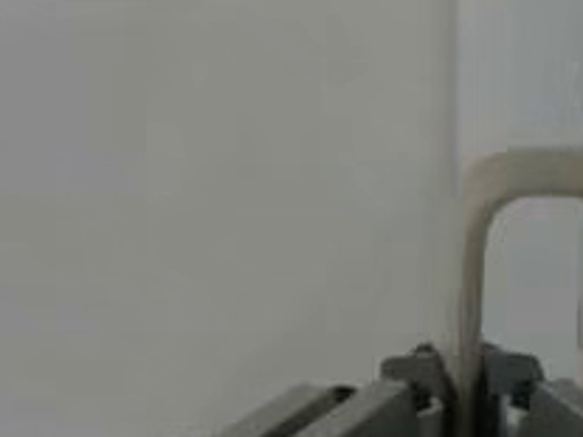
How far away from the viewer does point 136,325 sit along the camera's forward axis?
1.854ft

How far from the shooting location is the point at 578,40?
0.342 m

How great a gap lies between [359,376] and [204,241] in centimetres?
13.0

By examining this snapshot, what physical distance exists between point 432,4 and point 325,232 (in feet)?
0.481

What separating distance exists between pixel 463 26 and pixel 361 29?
58 mm

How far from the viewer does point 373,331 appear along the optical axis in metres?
0.576

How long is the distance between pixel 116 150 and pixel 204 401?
0.540 ft

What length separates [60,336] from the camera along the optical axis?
1.852 feet

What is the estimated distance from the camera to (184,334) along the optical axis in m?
0.569

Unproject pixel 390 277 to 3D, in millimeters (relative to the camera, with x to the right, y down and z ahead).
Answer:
(61, 35, 563)

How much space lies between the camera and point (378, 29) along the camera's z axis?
20.10 inches

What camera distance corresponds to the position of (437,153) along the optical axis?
0.537m

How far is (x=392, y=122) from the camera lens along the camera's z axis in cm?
52.9

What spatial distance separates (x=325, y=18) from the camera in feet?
1.663

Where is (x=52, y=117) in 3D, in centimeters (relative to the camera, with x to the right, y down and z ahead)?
(-12.7, -5.6, 51.9)

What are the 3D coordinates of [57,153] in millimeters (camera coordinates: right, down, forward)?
(-125, -37, 526)

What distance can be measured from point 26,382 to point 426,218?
0.251 metres
